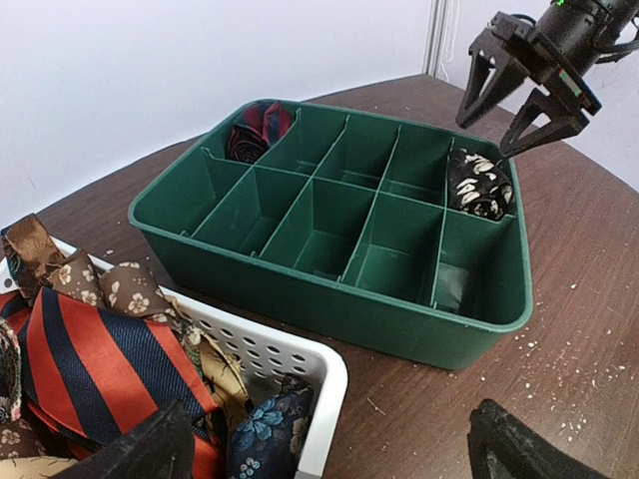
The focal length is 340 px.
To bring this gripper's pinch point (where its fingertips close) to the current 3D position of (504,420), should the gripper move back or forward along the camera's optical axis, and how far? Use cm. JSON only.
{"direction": "back", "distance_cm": 2.0}

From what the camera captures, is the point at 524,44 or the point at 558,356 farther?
the point at 558,356

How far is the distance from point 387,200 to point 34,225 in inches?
11.66

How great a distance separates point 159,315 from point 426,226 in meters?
0.225

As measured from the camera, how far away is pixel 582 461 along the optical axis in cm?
17.7

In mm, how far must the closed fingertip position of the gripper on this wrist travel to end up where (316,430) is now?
53

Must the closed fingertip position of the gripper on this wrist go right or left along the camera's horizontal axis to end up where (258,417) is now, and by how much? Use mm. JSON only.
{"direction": "left", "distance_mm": 33}

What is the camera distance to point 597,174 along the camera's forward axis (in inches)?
18.07

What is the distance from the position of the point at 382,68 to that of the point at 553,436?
0.733m

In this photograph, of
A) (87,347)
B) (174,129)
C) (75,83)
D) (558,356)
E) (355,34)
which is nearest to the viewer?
(87,347)

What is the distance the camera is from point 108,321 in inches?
5.31

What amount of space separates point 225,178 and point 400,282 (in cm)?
20.0

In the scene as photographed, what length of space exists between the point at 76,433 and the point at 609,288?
0.485 meters

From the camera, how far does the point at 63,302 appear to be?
5.33 inches

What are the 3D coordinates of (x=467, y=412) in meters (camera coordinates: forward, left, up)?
(0.217, -0.105, -0.122)

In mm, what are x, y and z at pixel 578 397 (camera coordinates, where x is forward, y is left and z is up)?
(214, -216, -128)

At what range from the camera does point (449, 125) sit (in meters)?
0.527

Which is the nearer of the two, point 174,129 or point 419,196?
point 419,196

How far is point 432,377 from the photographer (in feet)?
0.781

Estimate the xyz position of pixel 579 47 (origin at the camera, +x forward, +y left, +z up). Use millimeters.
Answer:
(166, -183, 147)

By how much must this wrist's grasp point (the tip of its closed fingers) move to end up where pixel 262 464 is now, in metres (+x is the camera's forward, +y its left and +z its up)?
(0.028, 0.029, -0.039)

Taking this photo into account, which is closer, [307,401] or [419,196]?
[307,401]

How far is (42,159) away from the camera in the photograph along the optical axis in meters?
0.358

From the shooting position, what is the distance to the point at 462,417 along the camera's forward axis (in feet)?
0.705

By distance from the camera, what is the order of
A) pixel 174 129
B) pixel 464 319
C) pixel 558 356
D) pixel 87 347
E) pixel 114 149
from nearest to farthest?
pixel 87 347, pixel 464 319, pixel 558 356, pixel 114 149, pixel 174 129

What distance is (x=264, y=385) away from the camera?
227mm
